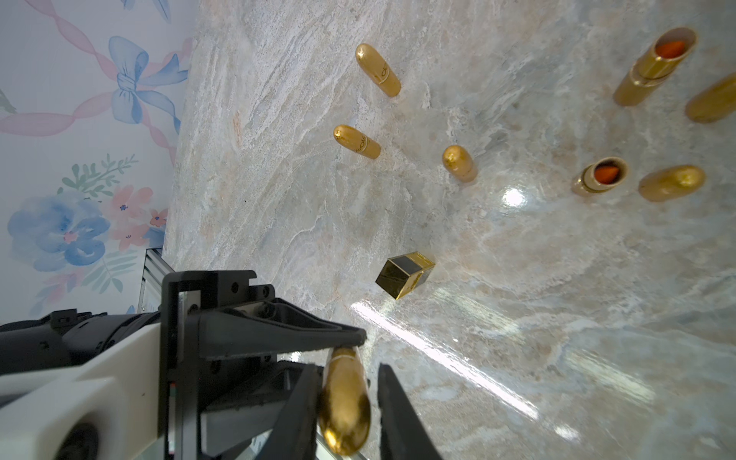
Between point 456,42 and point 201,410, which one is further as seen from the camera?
point 456,42

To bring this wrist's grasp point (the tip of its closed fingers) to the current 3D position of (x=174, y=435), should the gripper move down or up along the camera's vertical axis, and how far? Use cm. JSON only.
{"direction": "down", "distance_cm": 3.5}

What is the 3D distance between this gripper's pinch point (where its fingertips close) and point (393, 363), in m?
0.212

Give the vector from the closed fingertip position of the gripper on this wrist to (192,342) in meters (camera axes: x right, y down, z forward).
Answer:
(-0.073, -0.003, 0.022)

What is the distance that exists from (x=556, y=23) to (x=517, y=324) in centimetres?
23.4

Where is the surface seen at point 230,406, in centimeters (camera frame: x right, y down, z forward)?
(-5.5, 7.4, 11.6)

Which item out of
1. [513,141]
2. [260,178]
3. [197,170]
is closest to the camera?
[513,141]

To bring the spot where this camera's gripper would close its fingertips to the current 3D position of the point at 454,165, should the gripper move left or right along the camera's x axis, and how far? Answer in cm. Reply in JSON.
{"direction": "right", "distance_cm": 7.3}

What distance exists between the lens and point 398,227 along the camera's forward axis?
0.280 m

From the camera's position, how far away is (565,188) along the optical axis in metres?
0.206

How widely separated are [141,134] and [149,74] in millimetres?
114

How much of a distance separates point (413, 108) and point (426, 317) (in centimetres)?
20.4

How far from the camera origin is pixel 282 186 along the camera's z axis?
376 mm

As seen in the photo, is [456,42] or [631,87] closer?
[631,87]

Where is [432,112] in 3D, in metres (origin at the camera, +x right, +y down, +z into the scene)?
(0.082, -0.111, 0.261)

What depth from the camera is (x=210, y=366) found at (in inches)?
4.87

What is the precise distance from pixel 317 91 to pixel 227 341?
0.312 m

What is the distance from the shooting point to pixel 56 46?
0.418 metres

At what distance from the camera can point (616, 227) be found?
7.48 inches

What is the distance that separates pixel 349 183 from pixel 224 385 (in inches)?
9.19

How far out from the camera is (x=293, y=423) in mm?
67

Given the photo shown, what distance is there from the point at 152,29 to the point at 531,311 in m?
0.751

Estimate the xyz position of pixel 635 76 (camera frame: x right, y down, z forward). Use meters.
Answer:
(0.175, -0.088, 0.158)

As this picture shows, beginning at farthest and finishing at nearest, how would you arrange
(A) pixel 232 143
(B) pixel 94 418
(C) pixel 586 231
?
(A) pixel 232 143, (C) pixel 586 231, (B) pixel 94 418

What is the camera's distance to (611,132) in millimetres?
192

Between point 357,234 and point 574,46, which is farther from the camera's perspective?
point 357,234

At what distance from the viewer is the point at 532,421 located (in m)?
0.217
